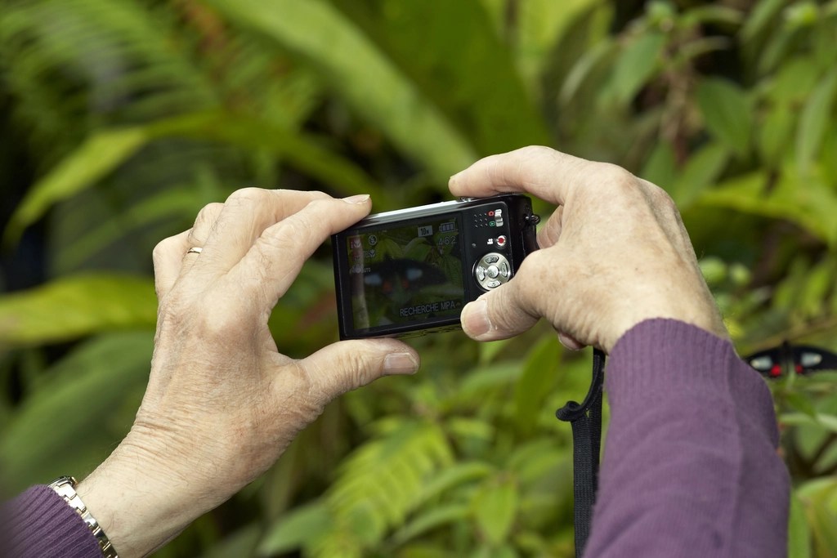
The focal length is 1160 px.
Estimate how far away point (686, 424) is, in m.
0.41
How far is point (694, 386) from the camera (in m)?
0.42
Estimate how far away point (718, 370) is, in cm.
42.7
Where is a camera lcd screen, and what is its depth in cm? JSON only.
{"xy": [406, 274], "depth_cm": 55.8}
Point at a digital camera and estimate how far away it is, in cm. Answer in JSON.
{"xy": [427, 263], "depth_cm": 55.5}
